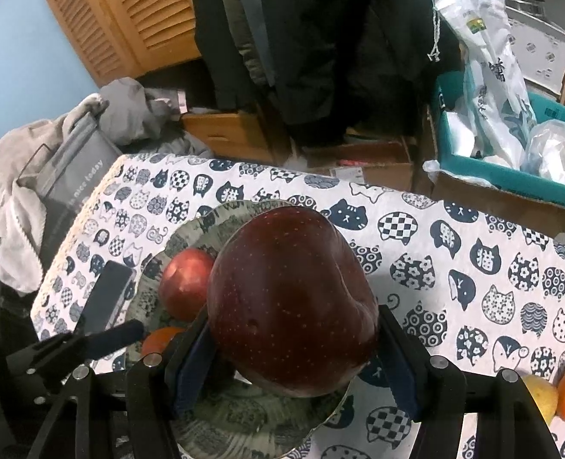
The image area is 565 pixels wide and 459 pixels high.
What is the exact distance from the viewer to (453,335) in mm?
172

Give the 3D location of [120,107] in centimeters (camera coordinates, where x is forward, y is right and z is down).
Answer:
(60.4, -47.2, -35.7)

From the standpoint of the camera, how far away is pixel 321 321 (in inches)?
2.74

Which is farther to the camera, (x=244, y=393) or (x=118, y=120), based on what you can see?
(x=118, y=120)

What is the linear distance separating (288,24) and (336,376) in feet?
1.424

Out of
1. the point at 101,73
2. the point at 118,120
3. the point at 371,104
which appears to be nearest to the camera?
the point at 371,104

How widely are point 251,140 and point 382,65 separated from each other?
47.2 centimetres

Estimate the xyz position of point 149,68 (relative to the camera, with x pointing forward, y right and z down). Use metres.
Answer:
(0.651, -0.425, -0.514)

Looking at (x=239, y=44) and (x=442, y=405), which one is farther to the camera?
(x=239, y=44)

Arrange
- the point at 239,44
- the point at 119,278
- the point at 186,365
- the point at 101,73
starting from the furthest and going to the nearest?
the point at 101,73 > the point at 239,44 > the point at 119,278 > the point at 186,365

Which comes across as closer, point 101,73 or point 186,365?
point 186,365

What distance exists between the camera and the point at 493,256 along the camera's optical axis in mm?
197

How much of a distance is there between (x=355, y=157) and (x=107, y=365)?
68.5 cm

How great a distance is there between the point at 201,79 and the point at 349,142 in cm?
55.0

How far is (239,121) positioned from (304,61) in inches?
15.56

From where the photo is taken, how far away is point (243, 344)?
7.6 cm

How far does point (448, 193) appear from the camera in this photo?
0.361 m

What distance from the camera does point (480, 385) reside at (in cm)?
5.6

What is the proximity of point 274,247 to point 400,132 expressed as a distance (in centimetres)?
64.7

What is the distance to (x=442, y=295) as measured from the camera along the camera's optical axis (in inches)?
7.32

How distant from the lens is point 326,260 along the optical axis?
76 mm

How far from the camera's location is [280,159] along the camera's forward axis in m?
0.841

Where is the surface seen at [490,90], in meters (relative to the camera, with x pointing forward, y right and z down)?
(0.272, 0.316, -0.222)
